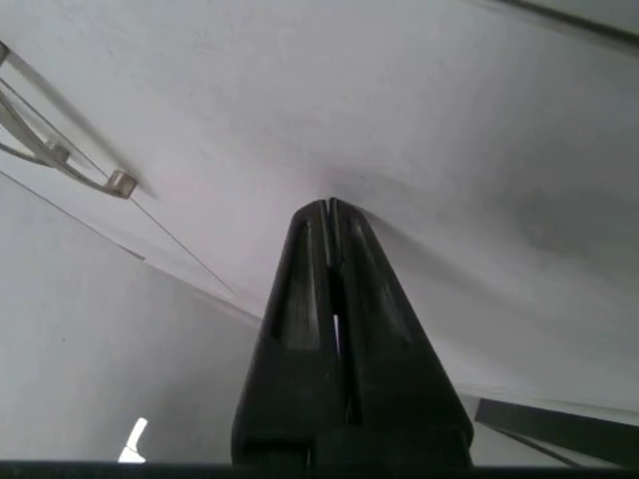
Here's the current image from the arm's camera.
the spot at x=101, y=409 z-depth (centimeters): 83.8
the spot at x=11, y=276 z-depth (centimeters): 88.9
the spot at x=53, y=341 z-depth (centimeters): 85.8
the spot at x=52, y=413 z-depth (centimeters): 84.3
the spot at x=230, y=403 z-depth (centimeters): 81.4
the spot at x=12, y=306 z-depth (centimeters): 87.2
